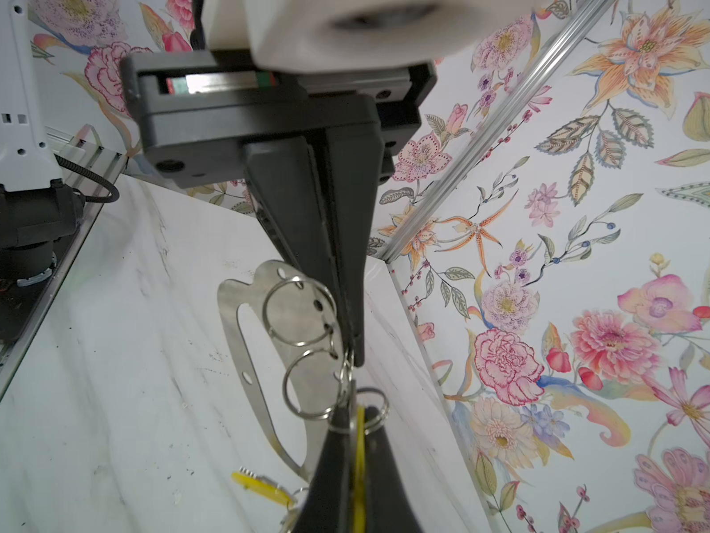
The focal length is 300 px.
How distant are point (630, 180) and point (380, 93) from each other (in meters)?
0.658

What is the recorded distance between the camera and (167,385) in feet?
1.332

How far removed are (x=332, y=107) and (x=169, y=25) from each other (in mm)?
619

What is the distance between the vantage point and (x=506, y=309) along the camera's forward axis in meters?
0.677

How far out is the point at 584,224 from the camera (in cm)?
58.5

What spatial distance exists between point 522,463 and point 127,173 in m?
0.978

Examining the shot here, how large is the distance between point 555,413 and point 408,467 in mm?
290

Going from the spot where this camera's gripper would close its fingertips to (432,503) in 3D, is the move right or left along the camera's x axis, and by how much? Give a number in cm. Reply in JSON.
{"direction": "right", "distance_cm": 13.4}

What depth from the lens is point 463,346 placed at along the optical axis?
74.3cm

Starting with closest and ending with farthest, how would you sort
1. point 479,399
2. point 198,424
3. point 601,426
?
1. point 198,424
2. point 601,426
3. point 479,399

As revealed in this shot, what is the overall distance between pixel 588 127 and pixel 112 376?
914 mm

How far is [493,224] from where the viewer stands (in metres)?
0.740

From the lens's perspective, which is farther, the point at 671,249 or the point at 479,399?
the point at 479,399

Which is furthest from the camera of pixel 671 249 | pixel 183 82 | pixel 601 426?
pixel 601 426

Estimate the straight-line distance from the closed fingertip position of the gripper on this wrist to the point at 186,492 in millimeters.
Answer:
375

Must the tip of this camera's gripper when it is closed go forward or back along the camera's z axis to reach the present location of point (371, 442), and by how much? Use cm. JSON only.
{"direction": "back", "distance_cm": 1.9}

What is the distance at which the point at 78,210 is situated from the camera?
34.5 centimetres

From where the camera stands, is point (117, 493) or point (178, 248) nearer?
point (117, 493)

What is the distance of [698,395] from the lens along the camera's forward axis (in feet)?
1.434

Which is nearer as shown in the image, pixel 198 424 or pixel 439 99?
pixel 198 424

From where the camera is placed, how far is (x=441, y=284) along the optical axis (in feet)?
2.739

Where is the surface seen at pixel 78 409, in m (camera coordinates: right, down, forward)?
(-0.312, 0.151, 0.341)

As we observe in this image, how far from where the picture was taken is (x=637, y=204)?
0.525 m

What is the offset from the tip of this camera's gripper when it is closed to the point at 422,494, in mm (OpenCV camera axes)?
(116, 315, 427)

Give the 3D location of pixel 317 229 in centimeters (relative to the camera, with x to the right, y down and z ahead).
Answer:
(-1.2, -1.1, 9.6)

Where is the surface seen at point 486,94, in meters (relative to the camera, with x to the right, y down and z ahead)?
(0.323, -0.398, 0.718)

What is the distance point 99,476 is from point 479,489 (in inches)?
24.72
